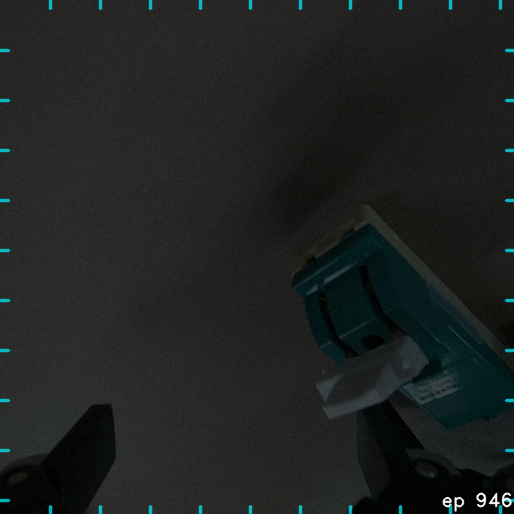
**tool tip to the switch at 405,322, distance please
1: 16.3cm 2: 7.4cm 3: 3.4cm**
2

